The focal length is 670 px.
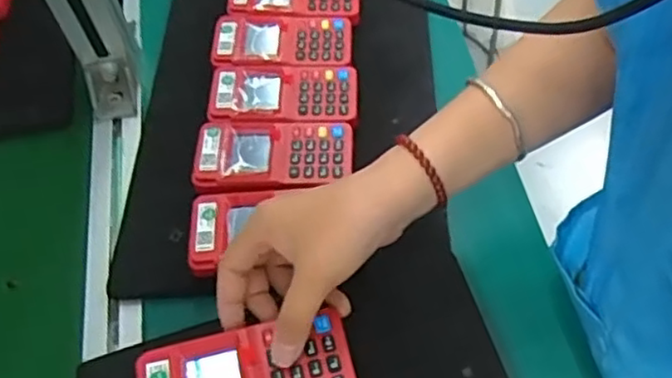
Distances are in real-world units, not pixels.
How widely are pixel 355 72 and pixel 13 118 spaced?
0.969 ft

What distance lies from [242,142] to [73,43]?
17.3 centimetres

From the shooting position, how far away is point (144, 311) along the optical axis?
0.51 metres

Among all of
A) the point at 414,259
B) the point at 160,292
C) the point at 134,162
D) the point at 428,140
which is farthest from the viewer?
the point at 134,162

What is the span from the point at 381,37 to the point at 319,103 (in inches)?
3.92

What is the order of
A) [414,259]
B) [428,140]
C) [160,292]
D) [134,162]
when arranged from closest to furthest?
[428,140], [414,259], [160,292], [134,162]

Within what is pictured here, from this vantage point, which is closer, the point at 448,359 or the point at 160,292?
the point at 448,359

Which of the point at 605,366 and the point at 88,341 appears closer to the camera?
the point at 605,366

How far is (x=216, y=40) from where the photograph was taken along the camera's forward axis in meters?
0.60

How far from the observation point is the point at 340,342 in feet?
1.37

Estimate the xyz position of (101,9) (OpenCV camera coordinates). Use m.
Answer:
(-0.192, -0.150, 0.571)

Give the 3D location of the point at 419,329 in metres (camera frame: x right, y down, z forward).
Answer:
(0.054, 0.091, 0.433)

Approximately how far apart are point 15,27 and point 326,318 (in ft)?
1.53

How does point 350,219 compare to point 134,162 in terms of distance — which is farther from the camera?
point 134,162

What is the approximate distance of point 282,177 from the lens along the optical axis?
51.8 centimetres

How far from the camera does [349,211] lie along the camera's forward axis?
1.288ft

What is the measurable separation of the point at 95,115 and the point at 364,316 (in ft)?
1.05

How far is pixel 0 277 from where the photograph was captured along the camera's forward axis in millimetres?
529

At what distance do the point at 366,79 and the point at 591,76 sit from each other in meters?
0.23

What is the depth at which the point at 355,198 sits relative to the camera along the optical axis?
394 millimetres

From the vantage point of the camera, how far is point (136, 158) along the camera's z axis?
0.56m

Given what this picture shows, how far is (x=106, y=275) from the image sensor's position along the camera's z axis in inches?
20.27

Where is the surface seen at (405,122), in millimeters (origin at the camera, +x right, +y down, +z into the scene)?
(60, -57, 563)
